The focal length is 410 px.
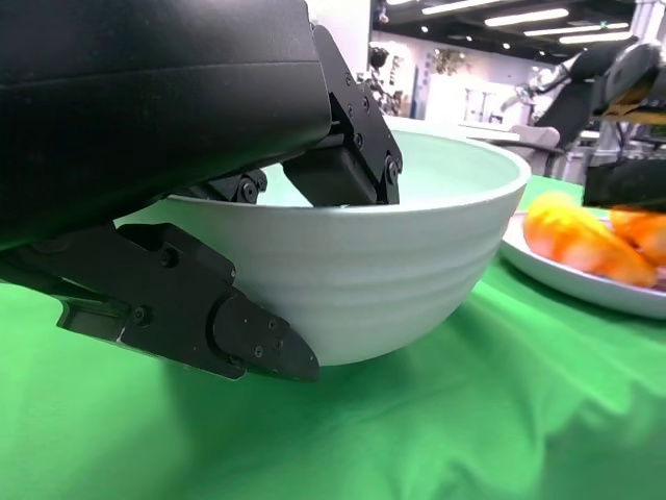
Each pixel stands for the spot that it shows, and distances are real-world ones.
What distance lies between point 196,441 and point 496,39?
6088 mm

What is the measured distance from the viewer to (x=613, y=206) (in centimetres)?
23.4

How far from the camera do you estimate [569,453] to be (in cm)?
16.4

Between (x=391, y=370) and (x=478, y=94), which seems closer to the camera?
(x=391, y=370)

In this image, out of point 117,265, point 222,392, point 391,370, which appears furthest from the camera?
point 391,370

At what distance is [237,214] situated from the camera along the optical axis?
4.83 inches

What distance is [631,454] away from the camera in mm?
170

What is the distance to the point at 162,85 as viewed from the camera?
0.066 m

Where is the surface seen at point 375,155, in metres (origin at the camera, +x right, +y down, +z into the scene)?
(0.013, -0.034, 0.149)

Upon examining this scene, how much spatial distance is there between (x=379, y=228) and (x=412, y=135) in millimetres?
212

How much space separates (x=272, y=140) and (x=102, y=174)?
3.5 centimetres

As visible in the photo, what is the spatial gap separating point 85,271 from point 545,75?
2468 millimetres

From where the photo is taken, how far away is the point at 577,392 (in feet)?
0.632

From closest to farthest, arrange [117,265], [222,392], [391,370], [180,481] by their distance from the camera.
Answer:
1. [117,265]
2. [180,481]
3. [222,392]
4. [391,370]

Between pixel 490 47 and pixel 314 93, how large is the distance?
238.75 inches

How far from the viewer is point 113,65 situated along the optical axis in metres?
0.061

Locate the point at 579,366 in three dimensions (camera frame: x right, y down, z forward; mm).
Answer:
(126, 61, 213)

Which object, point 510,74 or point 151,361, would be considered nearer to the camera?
point 151,361

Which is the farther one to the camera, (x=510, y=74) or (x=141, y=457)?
(x=510, y=74)

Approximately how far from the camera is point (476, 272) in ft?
0.552

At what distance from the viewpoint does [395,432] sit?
0.529 ft

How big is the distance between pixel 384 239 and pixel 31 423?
14.7cm

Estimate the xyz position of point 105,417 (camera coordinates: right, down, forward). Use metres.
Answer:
(-0.091, 0.064, 0.156)
